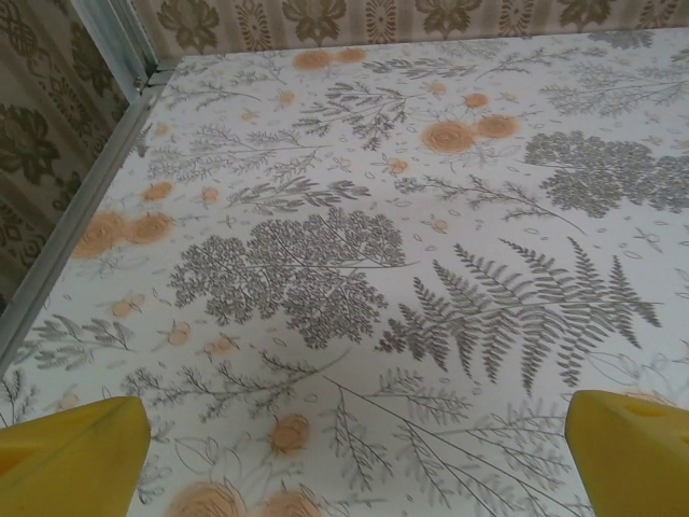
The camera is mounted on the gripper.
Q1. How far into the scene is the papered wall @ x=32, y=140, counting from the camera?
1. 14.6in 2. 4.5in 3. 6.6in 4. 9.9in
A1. 1.

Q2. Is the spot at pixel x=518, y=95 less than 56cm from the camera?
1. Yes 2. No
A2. 1.

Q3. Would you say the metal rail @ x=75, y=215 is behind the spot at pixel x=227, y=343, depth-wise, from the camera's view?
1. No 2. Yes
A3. 2.

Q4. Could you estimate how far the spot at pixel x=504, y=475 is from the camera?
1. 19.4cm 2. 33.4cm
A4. 1.

